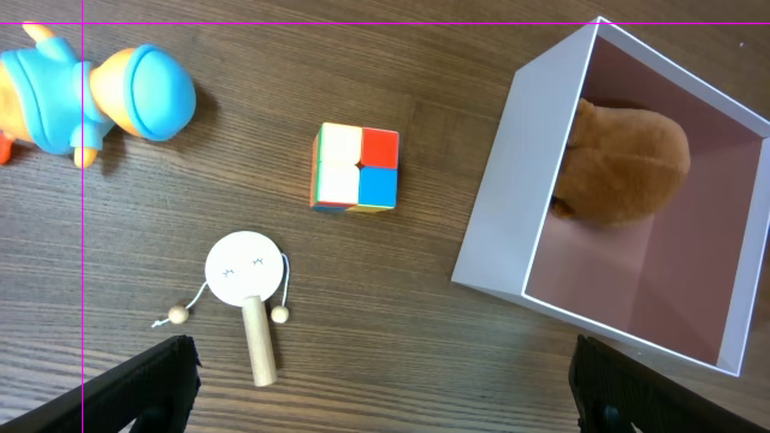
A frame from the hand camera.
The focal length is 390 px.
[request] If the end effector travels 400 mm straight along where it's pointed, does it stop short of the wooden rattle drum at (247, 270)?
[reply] No.
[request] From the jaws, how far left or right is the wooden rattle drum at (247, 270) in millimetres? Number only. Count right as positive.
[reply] -92
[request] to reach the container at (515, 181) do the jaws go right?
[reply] Yes.
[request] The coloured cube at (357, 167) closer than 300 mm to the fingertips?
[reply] Yes.
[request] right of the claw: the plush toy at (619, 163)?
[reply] Yes.
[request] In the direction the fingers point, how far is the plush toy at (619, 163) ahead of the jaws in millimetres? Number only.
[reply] 194
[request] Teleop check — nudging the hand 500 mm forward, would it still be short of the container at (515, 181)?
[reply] No.
